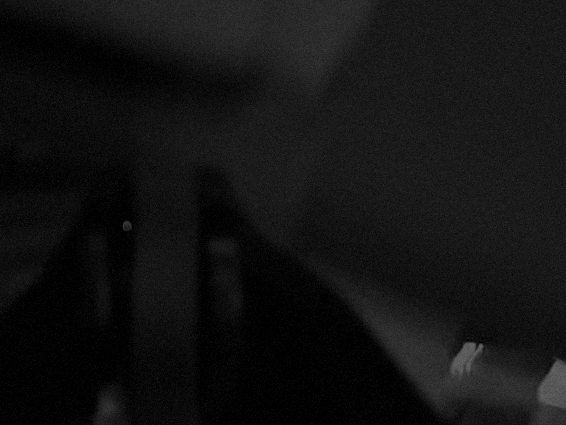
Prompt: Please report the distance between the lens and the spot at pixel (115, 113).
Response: 201mm

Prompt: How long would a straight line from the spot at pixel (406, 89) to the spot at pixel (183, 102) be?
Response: 54mm

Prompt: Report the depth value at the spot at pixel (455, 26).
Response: 180mm

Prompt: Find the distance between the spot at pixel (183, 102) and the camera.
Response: 197mm

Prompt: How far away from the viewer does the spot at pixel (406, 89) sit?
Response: 183mm

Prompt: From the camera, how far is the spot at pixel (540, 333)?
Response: 178mm

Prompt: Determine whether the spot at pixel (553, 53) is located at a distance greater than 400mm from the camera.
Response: no

